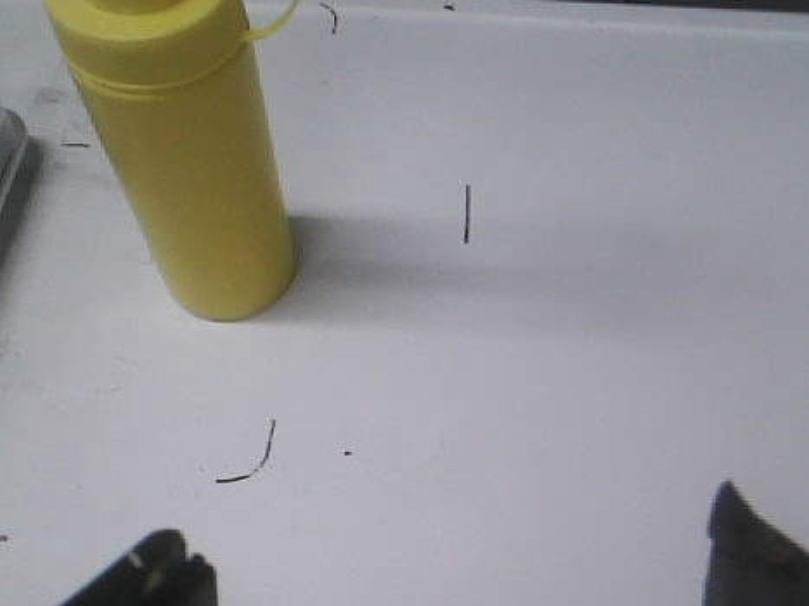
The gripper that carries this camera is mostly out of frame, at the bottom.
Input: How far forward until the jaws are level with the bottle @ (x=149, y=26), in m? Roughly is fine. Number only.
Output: 0.18
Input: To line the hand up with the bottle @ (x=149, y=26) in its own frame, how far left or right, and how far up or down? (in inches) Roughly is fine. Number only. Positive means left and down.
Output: (4, -3)
